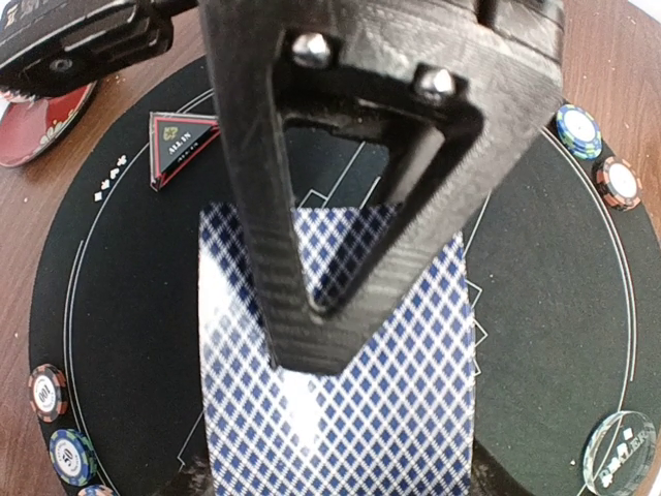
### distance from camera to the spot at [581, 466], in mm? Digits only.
152

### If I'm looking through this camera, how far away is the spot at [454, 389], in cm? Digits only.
6.6

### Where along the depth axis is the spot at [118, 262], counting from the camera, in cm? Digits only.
20.1

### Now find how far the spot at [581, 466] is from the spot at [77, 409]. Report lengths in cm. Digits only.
33.1

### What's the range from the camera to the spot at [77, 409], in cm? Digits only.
17.5

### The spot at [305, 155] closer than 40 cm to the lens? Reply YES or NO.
YES

